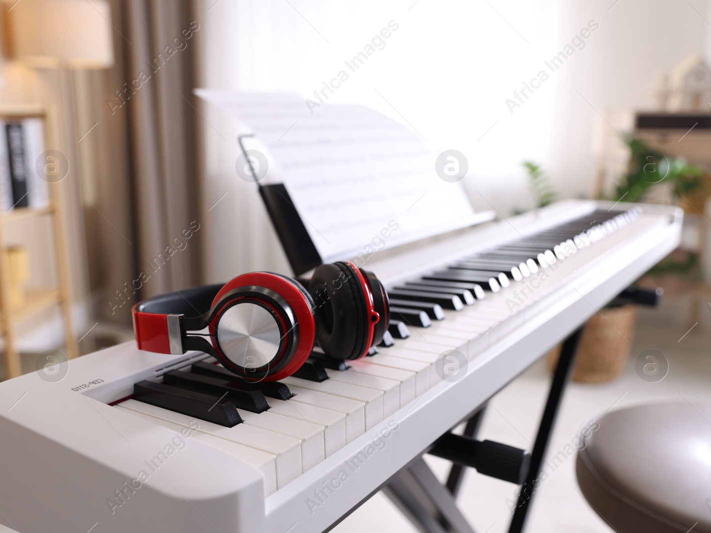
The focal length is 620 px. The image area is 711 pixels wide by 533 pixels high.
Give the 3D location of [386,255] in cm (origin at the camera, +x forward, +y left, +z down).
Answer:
(341, -17, -6)

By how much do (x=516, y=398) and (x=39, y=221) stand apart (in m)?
2.38

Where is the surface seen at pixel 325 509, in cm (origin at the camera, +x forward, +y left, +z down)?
(53, 3, 21)

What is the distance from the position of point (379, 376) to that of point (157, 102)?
9.50 feet

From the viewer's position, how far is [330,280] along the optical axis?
25.4 inches

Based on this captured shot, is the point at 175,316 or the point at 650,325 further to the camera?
the point at 650,325

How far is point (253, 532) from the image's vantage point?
0.45 m

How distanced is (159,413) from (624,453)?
0.75 meters

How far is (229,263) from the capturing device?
135 inches

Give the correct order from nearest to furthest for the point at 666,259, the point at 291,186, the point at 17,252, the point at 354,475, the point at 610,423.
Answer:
the point at 354,475, the point at 291,186, the point at 610,423, the point at 17,252, the point at 666,259

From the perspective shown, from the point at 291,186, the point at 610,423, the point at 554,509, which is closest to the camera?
the point at 291,186

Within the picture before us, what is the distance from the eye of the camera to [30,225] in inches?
115

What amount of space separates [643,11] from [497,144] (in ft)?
3.04

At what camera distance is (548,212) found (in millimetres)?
1763

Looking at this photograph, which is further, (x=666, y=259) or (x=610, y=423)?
(x=666, y=259)

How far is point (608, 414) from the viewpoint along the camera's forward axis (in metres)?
1.12

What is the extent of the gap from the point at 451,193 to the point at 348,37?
6.97 feet

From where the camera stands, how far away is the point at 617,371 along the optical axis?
2639 mm

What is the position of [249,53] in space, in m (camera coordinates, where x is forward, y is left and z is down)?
(3.24, 0.56, -1.12)

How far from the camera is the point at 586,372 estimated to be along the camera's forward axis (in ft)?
8.51

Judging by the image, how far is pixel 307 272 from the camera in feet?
3.30

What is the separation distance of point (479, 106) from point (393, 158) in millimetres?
2142

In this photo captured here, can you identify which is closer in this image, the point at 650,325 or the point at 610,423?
the point at 610,423
